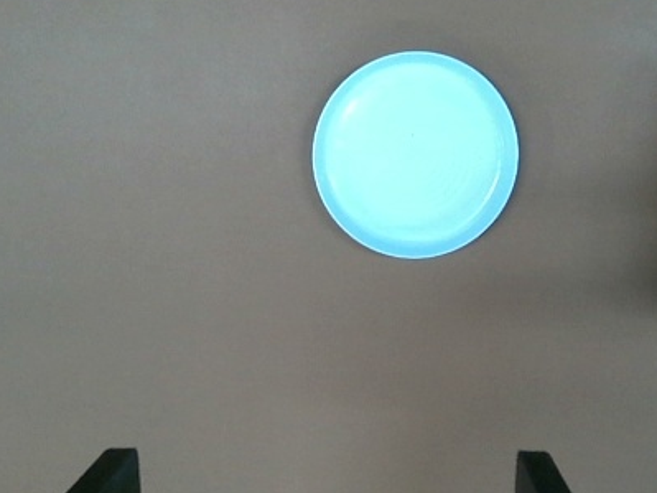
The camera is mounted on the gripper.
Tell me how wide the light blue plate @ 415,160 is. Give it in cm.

18.5 cm.

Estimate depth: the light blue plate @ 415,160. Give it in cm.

59.1 cm.

